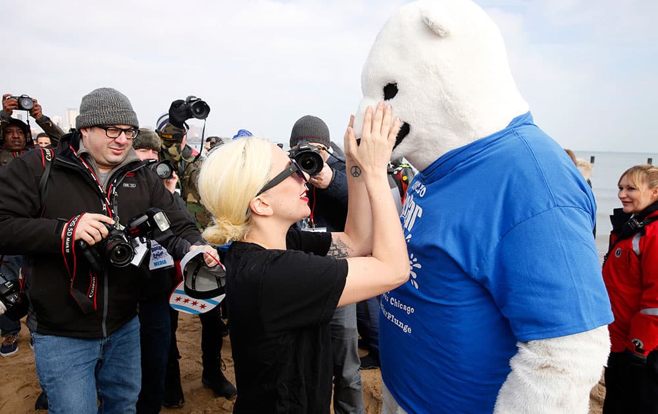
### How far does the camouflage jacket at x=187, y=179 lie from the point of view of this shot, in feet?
9.0 ft

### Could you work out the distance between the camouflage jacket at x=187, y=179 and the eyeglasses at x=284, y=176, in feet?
5.7 ft

